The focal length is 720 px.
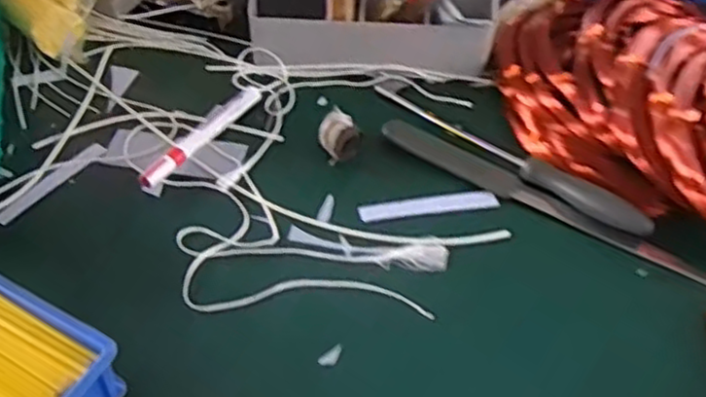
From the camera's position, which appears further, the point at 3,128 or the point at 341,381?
the point at 3,128

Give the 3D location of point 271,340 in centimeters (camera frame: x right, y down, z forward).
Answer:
(-5.9, 10.0, 49.4)

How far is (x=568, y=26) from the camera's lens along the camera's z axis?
70.4 cm

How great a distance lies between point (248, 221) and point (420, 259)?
0.453 ft

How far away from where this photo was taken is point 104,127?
2.051ft

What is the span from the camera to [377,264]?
1.771 ft

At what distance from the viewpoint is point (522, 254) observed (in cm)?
55.2

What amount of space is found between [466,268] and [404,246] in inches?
1.89

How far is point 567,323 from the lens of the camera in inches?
20.52

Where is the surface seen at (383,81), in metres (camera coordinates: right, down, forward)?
(0.025, -0.108, 0.678)

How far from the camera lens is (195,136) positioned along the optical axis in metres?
0.600

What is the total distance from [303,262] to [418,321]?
0.097 meters

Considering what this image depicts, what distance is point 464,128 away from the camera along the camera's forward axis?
25.90 inches

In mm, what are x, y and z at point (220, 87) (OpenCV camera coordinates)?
(-131, -107, 686)

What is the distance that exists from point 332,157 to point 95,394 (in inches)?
10.98

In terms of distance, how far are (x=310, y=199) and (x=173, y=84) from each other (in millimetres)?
201

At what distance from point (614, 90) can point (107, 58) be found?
1.503 feet

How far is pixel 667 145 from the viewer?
1.924 ft

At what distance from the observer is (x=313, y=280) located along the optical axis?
529 millimetres
